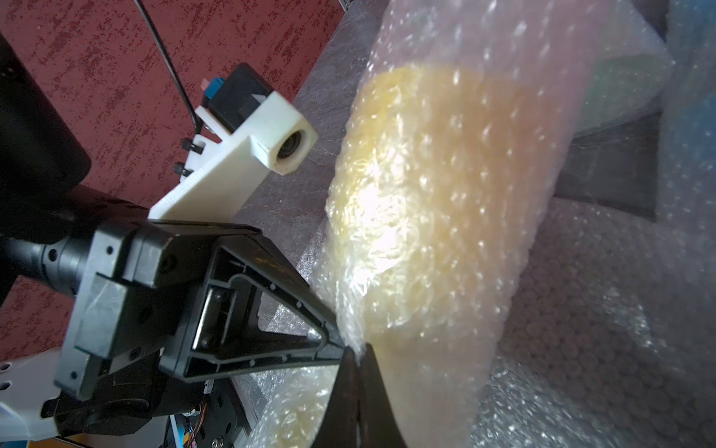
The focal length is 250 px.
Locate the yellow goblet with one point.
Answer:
(445, 174)

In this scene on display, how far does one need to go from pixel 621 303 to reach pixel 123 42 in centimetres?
69.8

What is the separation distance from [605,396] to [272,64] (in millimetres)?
708

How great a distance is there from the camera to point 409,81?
0.255 feet

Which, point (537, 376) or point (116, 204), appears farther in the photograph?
point (537, 376)

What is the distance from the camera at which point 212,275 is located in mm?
118

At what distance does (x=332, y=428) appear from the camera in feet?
0.200

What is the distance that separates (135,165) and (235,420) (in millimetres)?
458

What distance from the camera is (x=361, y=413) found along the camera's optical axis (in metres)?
0.069

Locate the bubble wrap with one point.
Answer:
(418, 318)

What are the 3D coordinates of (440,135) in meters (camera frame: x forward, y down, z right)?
(0.075, -0.023, 0.026)

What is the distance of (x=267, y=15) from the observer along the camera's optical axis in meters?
0.552

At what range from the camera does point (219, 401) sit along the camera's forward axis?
1.078 feet

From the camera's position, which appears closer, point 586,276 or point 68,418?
point 586,276

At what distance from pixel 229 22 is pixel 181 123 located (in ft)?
0.697

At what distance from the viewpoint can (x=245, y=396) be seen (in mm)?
317

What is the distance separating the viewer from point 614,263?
17.0 centimetres

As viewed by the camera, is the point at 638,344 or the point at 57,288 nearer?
the point at 57,288

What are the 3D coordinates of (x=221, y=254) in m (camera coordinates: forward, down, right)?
(0.120, 0.015, -0.063)
